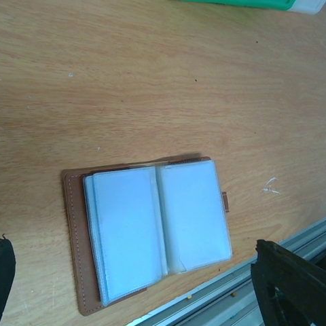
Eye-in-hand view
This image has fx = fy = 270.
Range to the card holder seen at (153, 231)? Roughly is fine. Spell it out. two hundred twenty-four millimetres
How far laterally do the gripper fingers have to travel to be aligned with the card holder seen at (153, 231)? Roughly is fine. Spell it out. seventeen millimetres to the right
